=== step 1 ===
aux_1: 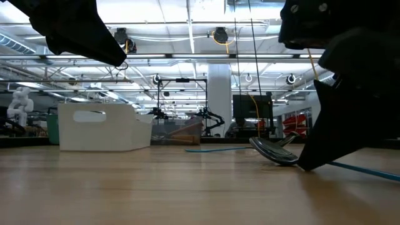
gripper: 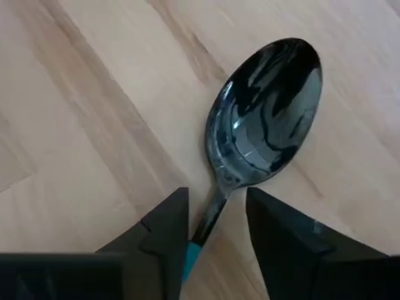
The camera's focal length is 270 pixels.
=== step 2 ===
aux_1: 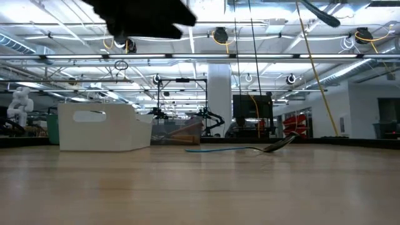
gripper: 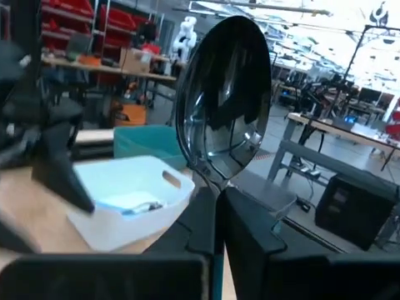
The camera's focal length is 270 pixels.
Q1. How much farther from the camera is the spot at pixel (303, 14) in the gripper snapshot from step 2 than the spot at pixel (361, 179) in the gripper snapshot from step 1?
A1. 506.5 centimeters.

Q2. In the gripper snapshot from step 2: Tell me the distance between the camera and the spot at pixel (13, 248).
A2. 16.5 centimeters.

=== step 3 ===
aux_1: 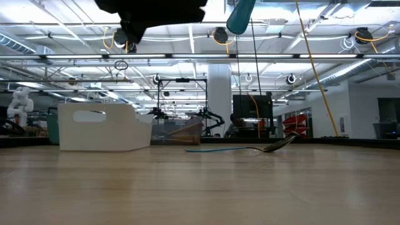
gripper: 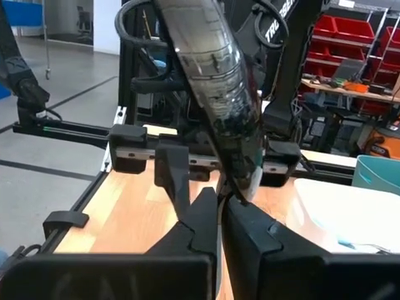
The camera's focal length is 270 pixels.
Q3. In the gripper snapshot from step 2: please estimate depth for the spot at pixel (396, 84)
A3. 367.6 centimeters.

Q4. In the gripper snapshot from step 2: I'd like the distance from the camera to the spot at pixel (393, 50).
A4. 362.0 centimeters.

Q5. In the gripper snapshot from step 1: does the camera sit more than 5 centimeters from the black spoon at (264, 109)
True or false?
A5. True.

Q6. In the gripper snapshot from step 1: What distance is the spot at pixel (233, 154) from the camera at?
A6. 10.7 centimeters.

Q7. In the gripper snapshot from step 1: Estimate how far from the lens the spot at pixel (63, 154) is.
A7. 10.5 centimeters.

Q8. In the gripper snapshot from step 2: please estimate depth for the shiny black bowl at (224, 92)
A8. 12.3 centimeters.

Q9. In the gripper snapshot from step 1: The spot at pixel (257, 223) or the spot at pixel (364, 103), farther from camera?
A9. The spot at pixel (364, 103).

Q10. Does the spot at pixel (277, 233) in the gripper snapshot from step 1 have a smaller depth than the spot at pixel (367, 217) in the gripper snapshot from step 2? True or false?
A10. True.

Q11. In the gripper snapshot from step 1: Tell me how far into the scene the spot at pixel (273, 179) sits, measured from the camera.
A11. 12.2 centimeters.

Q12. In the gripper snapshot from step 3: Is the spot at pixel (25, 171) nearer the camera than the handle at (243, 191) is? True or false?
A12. False.

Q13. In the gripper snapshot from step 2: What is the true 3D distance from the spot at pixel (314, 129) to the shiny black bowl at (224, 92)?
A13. 317.6 centimeters.

